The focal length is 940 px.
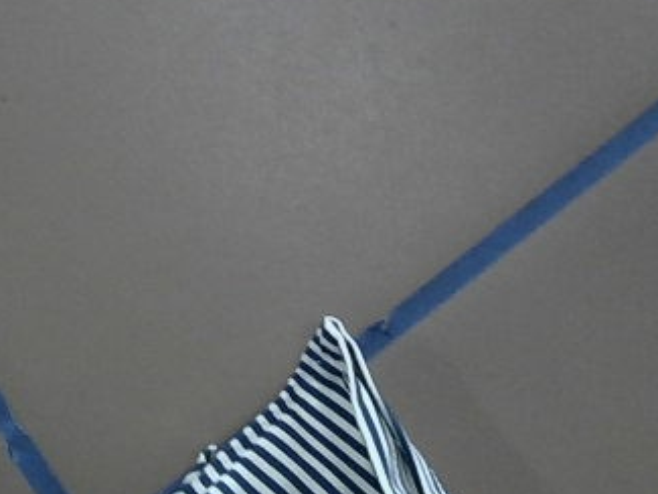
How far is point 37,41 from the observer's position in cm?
41.2

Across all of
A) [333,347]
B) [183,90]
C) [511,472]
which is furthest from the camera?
[183,90]

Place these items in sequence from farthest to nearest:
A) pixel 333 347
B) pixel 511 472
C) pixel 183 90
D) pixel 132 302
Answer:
pixel 183 90, pixel 132 302, pixel 333 347, pixel 511 472

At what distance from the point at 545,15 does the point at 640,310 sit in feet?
0.413

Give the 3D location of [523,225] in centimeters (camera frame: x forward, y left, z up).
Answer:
(34.6, -7.1, 0.7)

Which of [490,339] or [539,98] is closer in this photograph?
[490,339]

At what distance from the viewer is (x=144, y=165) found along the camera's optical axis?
38.0cm

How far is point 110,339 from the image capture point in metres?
0.352

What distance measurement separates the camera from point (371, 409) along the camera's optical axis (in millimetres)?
318

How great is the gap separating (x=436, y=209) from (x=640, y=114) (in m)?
0.083

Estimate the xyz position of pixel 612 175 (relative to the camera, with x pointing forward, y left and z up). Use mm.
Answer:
(349, -103, 26)

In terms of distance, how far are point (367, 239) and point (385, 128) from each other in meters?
0.047

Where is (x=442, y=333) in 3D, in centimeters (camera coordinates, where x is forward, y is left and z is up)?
(33.4, -4.0, -3.1)

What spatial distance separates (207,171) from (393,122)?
0.076 meters

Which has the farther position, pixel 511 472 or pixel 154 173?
pixel 154 173

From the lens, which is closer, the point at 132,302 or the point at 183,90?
the point at 132,302

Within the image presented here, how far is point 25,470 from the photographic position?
33.6 cm

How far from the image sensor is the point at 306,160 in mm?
369

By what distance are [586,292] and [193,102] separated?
0.173 metres

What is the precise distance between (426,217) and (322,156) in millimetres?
48

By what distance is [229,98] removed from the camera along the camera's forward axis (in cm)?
38.6

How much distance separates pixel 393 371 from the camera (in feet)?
1.085

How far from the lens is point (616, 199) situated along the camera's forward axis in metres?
0.345
